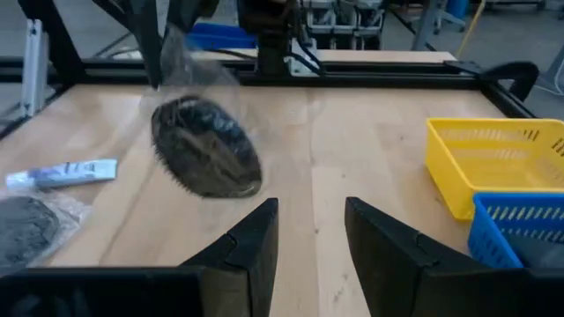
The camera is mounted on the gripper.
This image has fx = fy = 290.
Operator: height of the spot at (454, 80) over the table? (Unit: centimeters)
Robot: It's 1.6 cm up.
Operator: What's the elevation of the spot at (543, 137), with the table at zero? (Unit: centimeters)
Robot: Its height is 4.0 cm.
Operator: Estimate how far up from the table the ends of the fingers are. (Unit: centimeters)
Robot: The drop is 14.5 cm.
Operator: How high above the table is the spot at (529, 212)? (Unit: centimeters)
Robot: Its height is 4.2 cm.
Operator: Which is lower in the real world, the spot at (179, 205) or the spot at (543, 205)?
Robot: It's the spot at (179, 205).
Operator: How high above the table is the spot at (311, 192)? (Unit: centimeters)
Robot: It's 0.0 cm up.
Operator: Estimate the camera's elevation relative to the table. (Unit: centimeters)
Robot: The camera is at 23.1 cm.
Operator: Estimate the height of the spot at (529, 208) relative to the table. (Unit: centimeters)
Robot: It's 4.7 cm up.
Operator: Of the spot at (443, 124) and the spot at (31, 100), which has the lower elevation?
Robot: The spot at (31, 100) is lower.
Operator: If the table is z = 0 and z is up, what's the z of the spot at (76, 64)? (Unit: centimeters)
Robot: Its height is 3.4 cm.
